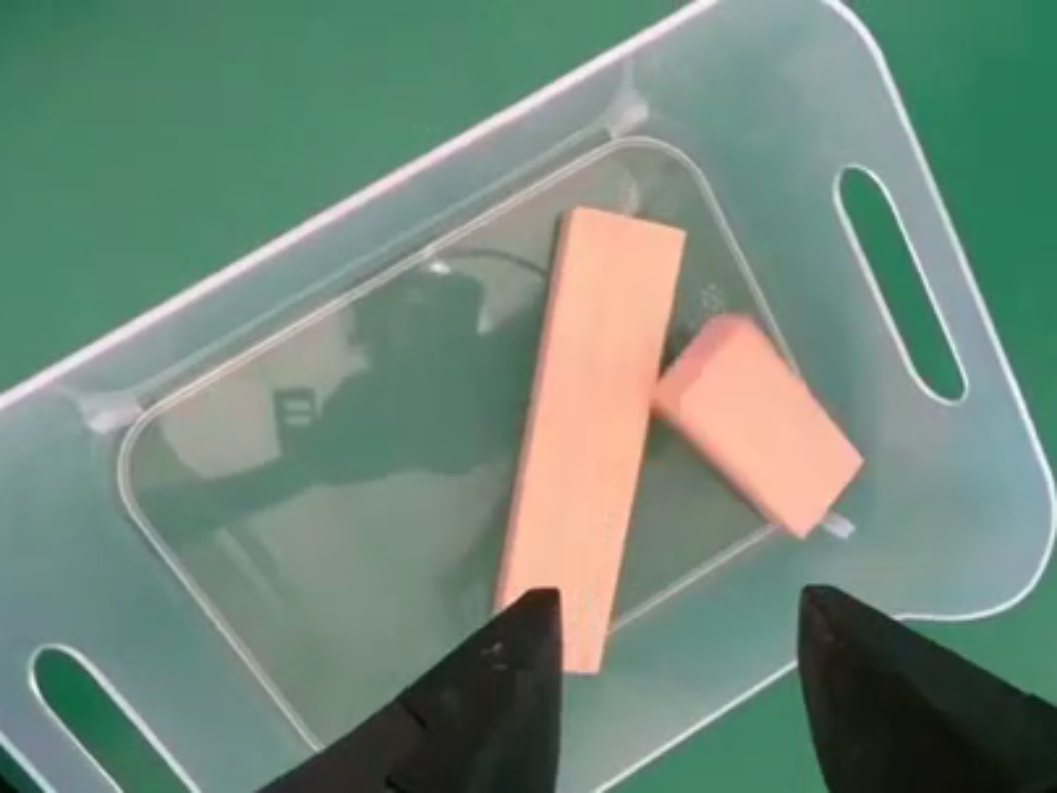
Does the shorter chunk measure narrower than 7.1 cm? yes
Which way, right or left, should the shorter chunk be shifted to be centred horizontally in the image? left
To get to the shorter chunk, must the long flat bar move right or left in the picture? right
